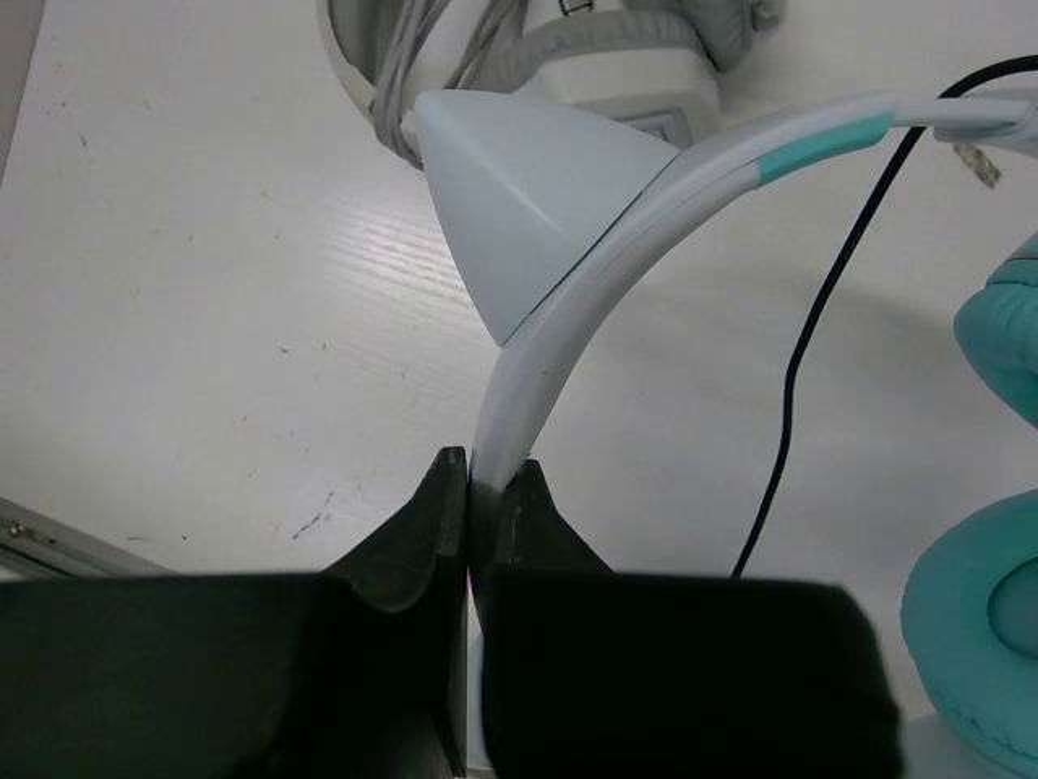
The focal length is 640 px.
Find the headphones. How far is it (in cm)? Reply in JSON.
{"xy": [636, 64], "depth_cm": 26.1}
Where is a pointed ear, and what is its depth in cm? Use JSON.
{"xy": [531, 177], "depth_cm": 11.5}
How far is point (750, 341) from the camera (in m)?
0.349
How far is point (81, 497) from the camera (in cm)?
41.0
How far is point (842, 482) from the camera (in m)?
0.348
